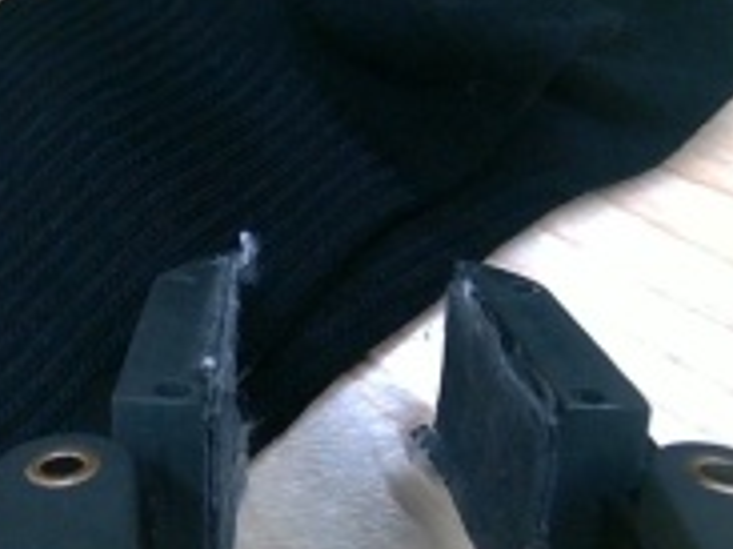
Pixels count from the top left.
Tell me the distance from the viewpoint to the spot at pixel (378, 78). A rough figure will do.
~13 centimeters
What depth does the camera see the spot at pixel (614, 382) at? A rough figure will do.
~7 centimeters
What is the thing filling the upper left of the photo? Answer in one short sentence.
It is a dark piece of ribbed cloth.
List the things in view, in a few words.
Gripper jaws, dark cloth, pale surface
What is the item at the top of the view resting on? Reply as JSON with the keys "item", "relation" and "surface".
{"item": "dark cloth", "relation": "on", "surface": "pale surface"}
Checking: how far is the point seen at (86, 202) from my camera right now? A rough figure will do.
~11 centimeters
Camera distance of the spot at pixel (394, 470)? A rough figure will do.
~11 centimeters
